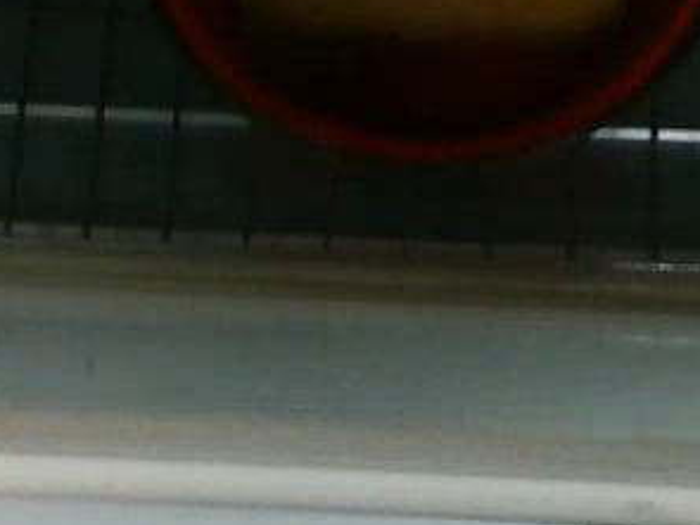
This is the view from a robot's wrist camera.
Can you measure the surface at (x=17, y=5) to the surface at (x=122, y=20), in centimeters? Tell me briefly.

3.1 centimeters or so.

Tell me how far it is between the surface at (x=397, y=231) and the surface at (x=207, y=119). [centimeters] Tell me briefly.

That's roughly 6.6 centimeters.

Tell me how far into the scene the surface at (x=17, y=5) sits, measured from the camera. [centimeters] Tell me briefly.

Estimated at 43.5 centimeters.

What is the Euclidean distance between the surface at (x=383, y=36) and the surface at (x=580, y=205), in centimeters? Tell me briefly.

Straight line: 7.6 centimeters.

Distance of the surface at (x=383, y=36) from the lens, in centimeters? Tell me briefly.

It's 37.3 centimeters away.

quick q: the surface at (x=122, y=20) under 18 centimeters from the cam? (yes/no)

No

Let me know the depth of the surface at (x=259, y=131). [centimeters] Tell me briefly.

Roughly 41.8 centimeters.

